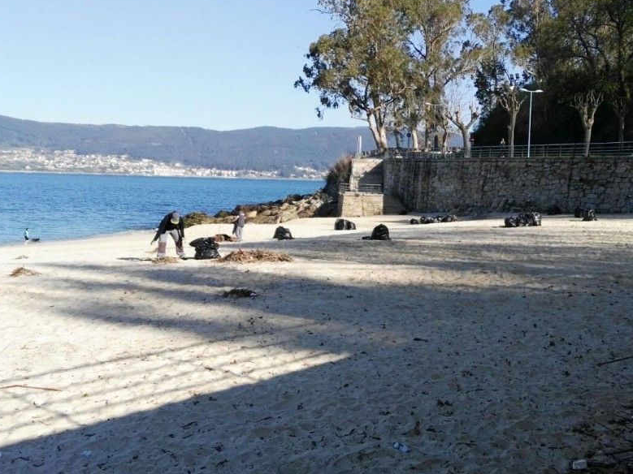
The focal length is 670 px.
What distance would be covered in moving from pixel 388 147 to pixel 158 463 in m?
46.6

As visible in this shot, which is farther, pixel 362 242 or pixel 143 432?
pixel 362 242

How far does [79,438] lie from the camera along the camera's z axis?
19.0 ft

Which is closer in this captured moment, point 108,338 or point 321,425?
point 321,425

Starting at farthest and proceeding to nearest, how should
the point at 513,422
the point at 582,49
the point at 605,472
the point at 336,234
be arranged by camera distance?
the point at 582,49 > the point at 336,234 > the point at 513,422 > the point at 605,472

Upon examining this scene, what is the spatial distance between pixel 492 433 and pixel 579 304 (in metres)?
5.24

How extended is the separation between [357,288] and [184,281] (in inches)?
139

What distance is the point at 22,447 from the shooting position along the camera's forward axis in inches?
224

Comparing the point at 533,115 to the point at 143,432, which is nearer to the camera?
the point at 143,432

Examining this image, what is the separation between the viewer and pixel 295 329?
9.12m

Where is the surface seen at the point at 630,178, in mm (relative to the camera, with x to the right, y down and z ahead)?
(13982, -2628, 28796)

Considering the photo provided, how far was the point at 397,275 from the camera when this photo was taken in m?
13.2

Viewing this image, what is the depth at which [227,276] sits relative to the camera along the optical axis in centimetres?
1364

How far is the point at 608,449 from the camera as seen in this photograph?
15.6 feet

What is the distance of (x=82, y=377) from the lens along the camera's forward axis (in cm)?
751

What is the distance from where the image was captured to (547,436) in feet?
17.0

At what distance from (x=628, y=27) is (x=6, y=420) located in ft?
139

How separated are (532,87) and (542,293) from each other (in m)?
41.4

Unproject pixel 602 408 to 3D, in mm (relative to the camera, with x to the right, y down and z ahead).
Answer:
(2509, 1511, 5708)

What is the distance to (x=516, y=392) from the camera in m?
6.29

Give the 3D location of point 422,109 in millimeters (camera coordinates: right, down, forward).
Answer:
(7821, -9338, 48563)

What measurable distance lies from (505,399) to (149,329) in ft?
17.5

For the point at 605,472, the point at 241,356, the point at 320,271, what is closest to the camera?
the point at 605,472
